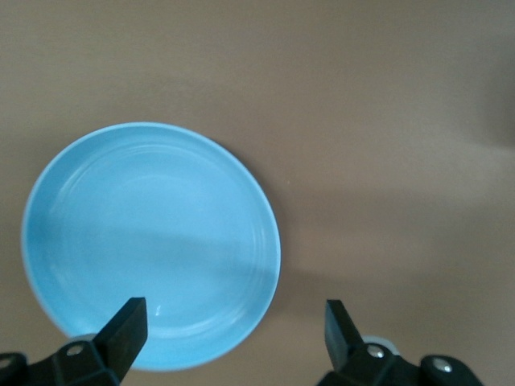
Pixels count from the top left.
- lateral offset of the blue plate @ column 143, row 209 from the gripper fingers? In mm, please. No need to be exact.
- 82 mm to the left
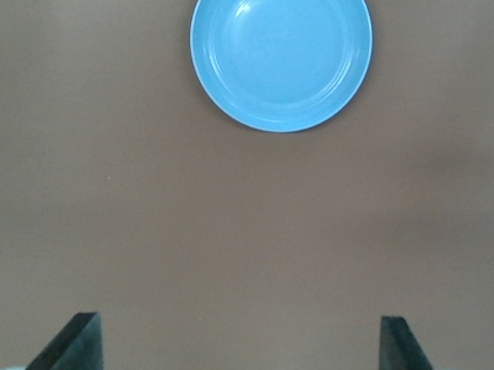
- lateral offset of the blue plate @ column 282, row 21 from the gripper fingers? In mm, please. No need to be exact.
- 21 mm to the right
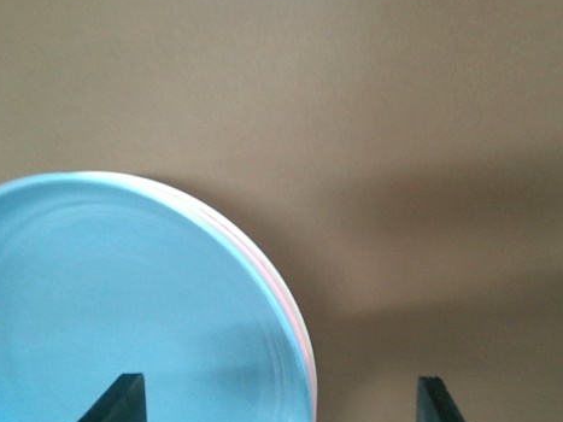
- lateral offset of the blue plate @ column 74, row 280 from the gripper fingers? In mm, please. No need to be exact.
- 110 mm to the left
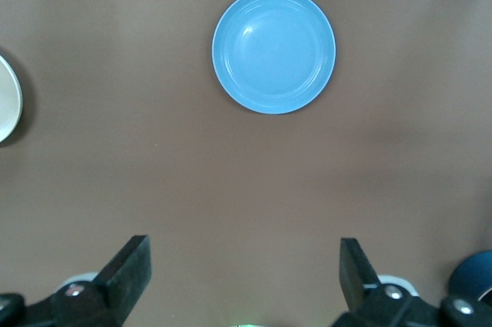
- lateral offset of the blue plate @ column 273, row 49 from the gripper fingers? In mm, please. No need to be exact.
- 21 mm to the right
